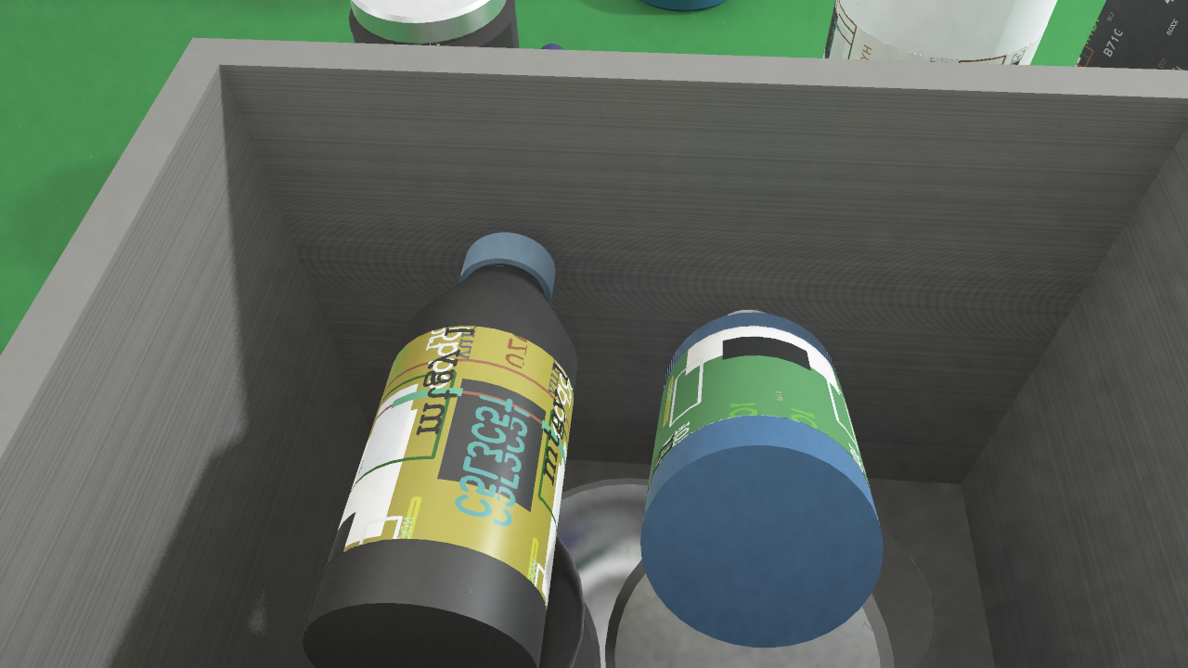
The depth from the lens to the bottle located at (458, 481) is twenty centimetres.
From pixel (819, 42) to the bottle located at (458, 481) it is fifty-three centimetres.
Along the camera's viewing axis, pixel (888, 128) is twenty-six centimetres out.
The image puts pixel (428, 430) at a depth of twenty-one centimetres.
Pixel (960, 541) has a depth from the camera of forty centimetres.
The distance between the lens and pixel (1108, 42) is forty centimetres.
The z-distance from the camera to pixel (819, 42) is sixty-three centimetres.
